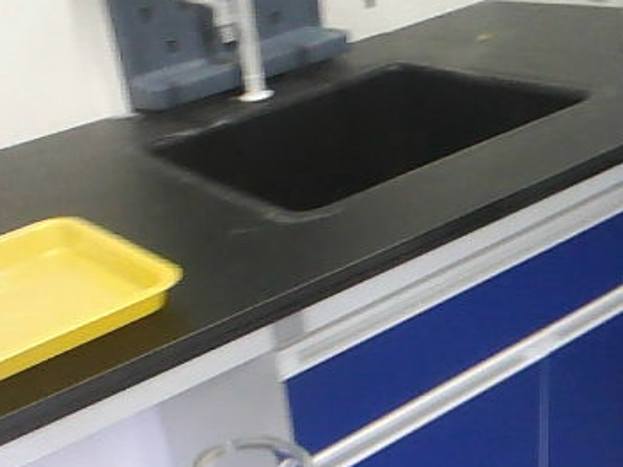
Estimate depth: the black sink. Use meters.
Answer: 1.487 m
